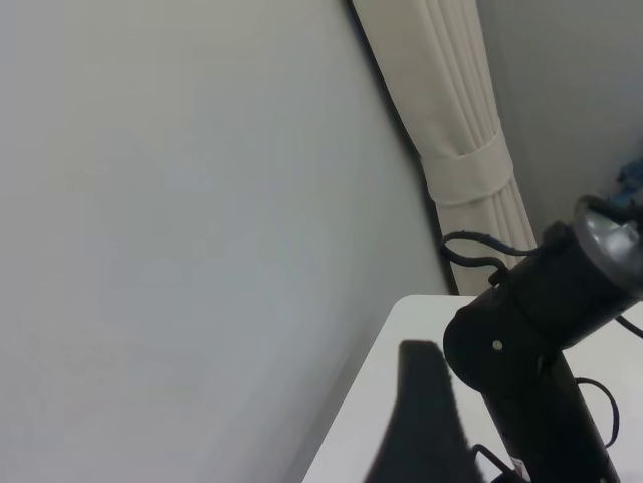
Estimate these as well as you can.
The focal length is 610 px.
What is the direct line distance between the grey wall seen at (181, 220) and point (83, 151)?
Going straight from the grey wall seen at (181, 220) to point (83, 151) covers 13.7 cm.
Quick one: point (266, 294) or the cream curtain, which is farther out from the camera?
Comparing point (266, 294) and the cream curtain, the more distant object is the cream curtain.
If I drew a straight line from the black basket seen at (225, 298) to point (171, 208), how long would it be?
There isn't a black basket in this view.
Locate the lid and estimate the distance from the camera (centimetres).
I don't see any lid in this image.
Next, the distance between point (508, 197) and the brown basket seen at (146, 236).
No brown basket in view, so I can't say.
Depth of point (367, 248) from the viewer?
Point (367, 248) sits 107.1 cm from the camera.
